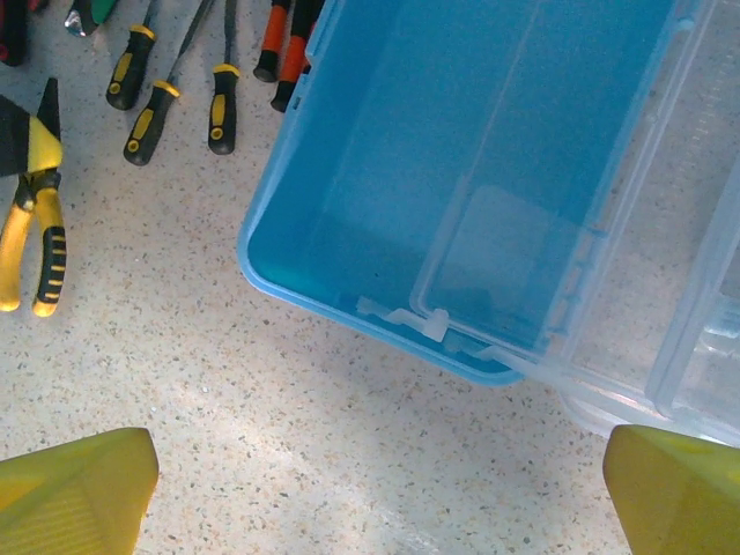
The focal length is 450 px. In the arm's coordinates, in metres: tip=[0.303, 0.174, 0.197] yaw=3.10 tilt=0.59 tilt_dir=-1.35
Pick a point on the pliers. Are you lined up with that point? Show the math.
Pliers: at (37, 193)
Where the gripper would land: (429, 370)
Gap right in the image ≈ -0.256 m
Gap up in the image ≈ 0.119 m
Image right, in the arm's axes = (cos(yaw), sin(yaw)) = (cos(3.10), sin(3.10)) = (-0.999, 0.042)
Image up, in the arm's axes = (-sin(yaw), cos(yaw)) = (-0.042, -0.999)
Move = gap right × image right + gap up × image up = -0.256 × (-0.999, 0.042) + 0.119 × (-0.042, -0.999) = (0.251, -0.130) m
Target = tip + move = (0.303, 0.174) + (0.251, -0.130) = (0.554, 0.044) m
Distance to move = √(0.251² + (-0.130)²) = 0.283 m
Lined up (within 0.02 m)? 0.283 ≥ 0.02, so no
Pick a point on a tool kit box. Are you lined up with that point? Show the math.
Tool kit box: at (500, 190)
Where the gripper would land: (429, 370)
Gap right in the image ≈ 0.046 m
Gap up in the image ≈ 0.108 m
Image right, in the arm's axes = (cos(yaw), sin(yaw)) = (cos(3.10), sin(3.10)) = (-0.999, 0.042)
Image up, in the arm's axes = (-sin(yaw), cos(yaw)) = (-0.042, -0.999)
Move = gap right × image right + gap up × image up = 0.046 × (-0.999, 0.042) + 0.108 × (-0.042, -0.999) = (-0.050, -0.106) m
Target = tip + move = (0.303, 0.174) + (-0.050, -0.106) = (0.253, 0.068) m
Distance to move = √((-0.050)² + (-0.106)²) = 0.117 m
Lined up (within 0.02 m)? 0.117 ≥ 0.02, so no
